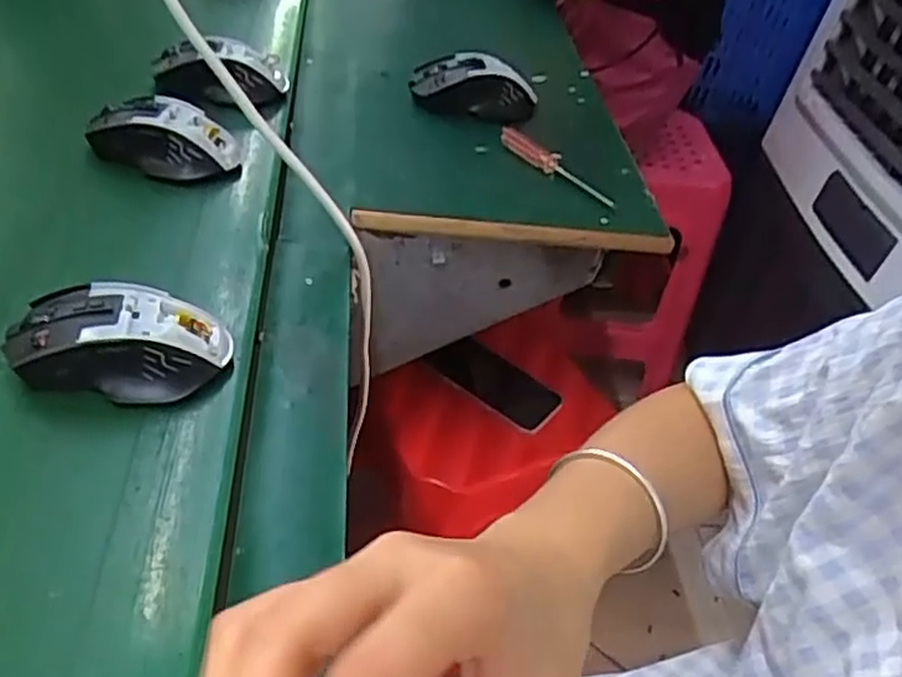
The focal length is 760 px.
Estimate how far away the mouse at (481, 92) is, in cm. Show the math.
Edges: (408, 81), (537, 103)
True size across the line of sight ≈ 11.6 cm
Apparent size = √((537 - 408)² + (103 - 81)²) = 131 px
Distance = focal length · true size / apparent size = 760 · 11.6 / 131 = 67.3 cm
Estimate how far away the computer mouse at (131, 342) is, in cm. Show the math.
Edges: (12, 324), (229, 364)
True size across the line of sight ≈ 11.9 cm
Apparent size = √((229 - 12)² + (364 - 324)²) = 221 px
Distance = focal length · true size / apparent size = 760 · 11.9 / 221 = 40.9 cm
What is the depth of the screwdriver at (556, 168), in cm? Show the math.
Edges: (501, 133), (615, 203)
True size across the line of sight ≈ 11.0 cm
Apparent size = √((615 - 501)² + (203 - 133)²) = 134 px
Distance = focal length · true size / apparent size = 760 · 11.0 / 134 = 62.4 cm
